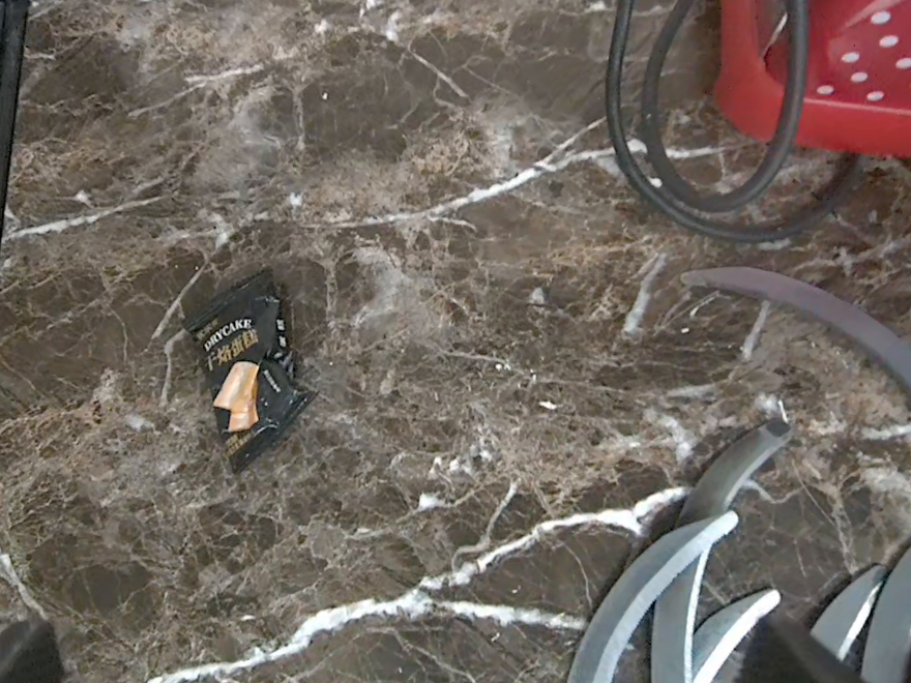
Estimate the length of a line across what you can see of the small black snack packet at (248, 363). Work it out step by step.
Real span ~ 7.6 cm
Opposite edges: (225, 291), (275, 443)
Span in the image = sqrt((275 - 225)**2 + (443 - 291)**2) = 160 px
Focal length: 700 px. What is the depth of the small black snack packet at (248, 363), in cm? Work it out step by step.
Distance from the camera = focal length * real span / span in the image = 700 * 7.6 / 160 = 33.2 cm
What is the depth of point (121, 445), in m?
0.348
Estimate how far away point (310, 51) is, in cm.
41.0
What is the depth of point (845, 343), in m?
0.320
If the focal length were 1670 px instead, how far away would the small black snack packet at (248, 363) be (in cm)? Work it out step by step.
Distance from the camera = focal length * real span / span in the image = 1670 * 7.6 / 160 = 79.3 cm
